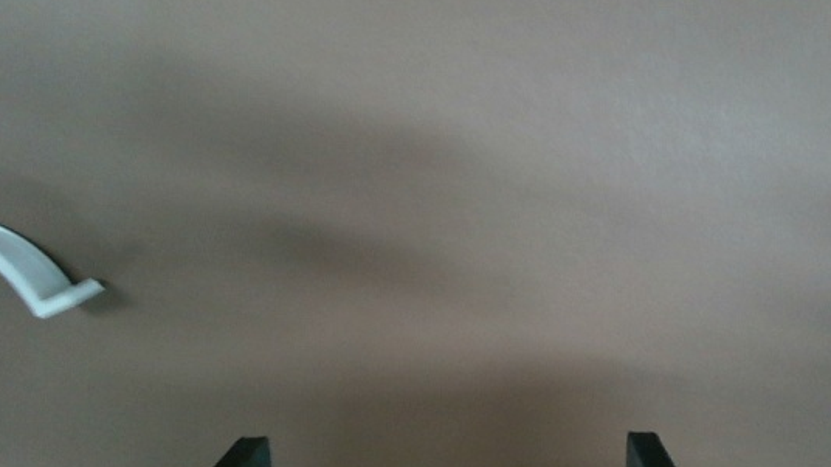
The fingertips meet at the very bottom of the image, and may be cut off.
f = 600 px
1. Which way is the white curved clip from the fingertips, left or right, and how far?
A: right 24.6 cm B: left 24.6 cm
B
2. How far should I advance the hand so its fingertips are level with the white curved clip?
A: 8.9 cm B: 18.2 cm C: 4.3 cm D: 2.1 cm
B
